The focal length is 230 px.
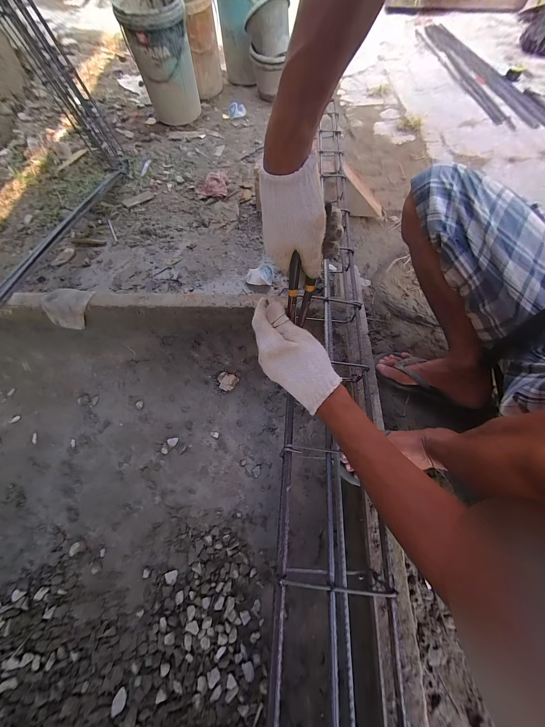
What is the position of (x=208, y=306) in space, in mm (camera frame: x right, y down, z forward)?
(-171, -150, 618)

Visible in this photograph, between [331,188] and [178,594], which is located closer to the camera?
[178,594]

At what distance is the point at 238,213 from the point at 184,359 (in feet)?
2.129

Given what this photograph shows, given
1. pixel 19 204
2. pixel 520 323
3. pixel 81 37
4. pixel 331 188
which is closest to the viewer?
pixel 520 323

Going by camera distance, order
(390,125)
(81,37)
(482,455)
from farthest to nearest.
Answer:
(81,37) → (390,125) → (482,455)

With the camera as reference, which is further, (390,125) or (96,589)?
(390,125)

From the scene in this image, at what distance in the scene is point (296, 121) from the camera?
19.3cm

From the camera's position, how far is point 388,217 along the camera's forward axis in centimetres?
91.1

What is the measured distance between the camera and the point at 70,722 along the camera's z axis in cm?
46.1

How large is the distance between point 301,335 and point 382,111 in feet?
5.481

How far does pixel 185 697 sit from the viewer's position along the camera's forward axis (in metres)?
0.470

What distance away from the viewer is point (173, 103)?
1.150 metres

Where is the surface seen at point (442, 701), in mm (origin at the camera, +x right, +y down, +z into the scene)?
(294, 583, 400)

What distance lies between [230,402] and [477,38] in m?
2.848

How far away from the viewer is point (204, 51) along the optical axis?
1148 mm

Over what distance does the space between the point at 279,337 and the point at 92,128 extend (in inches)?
62.61

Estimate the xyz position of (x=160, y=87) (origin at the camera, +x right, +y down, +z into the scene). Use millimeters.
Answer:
(-524, -1288, 1085)

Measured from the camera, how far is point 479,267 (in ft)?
1.369

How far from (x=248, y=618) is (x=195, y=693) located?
153 millimetres

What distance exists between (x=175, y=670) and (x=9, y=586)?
17.01 inches

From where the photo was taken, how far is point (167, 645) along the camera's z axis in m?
0.502

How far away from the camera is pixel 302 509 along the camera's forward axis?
57.1 centimetres

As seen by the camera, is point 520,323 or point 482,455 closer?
point 482,455
